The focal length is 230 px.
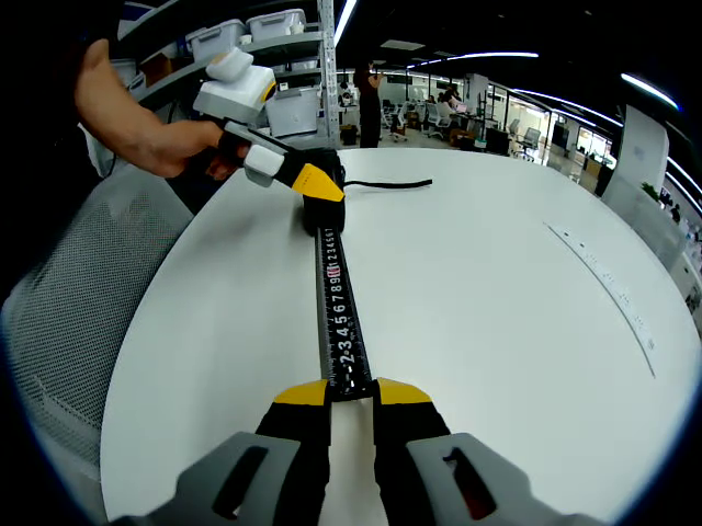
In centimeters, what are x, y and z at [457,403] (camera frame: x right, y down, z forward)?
(6.4, 8.2, 11.6)

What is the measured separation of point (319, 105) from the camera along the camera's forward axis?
969 millimetres

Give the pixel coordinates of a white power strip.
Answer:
(602, 275)

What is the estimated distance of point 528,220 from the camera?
277 millimetres

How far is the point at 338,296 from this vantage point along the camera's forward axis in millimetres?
168

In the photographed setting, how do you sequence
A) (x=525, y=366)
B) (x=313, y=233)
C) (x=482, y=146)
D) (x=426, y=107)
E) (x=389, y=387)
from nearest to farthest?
(x=389, y=387)
(x=525, y=366)
(x=313, y=233)
(x=482, y=146)
(x=426, y=107)

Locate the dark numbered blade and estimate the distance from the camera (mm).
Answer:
(338, 312), 156 mm

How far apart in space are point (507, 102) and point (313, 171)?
6306 mm

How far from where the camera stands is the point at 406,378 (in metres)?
0.133

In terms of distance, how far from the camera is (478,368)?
131 mm

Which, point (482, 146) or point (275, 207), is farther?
point (482, 146)

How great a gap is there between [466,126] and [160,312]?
17.387 ft

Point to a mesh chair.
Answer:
(77,318)

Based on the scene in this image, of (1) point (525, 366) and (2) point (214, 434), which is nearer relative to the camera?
(2) point (214, 434)

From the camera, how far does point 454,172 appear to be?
42.0 cm

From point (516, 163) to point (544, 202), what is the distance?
329 millimetres

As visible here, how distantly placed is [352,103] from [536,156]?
160.94 inches

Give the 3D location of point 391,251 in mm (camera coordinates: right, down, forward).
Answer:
(36, -19, 228)

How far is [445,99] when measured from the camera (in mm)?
3800

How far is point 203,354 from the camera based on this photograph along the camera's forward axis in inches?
5.69
